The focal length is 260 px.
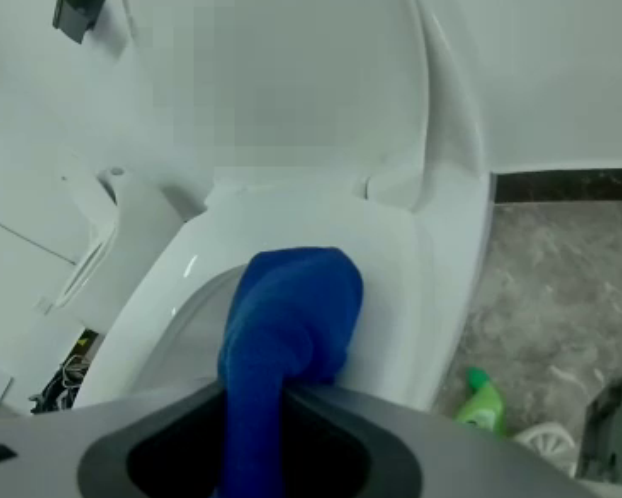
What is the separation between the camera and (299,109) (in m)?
0.246

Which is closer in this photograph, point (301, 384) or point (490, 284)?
point (301, 384)

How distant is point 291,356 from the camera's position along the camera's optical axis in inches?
3.75

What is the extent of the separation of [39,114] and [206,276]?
5.797 ft

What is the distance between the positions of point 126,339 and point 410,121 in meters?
0.393

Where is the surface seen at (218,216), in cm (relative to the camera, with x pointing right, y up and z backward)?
(-11.8, 4.3, -31.3)

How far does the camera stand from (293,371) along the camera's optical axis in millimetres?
95

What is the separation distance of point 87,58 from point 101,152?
58.0 centimetres

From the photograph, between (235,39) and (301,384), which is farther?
(235,39)

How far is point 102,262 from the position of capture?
2.319 ft

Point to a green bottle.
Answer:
(481, 405)

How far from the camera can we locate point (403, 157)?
0.213 m

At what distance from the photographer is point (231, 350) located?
91 millimetres

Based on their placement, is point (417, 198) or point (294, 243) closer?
point (417, 198)

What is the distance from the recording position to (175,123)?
1.105ft

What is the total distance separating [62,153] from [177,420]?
3.995ft

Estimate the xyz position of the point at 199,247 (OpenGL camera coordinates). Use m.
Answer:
(-0.143, 0.002, -0.310)

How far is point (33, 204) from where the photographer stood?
94.2 cm
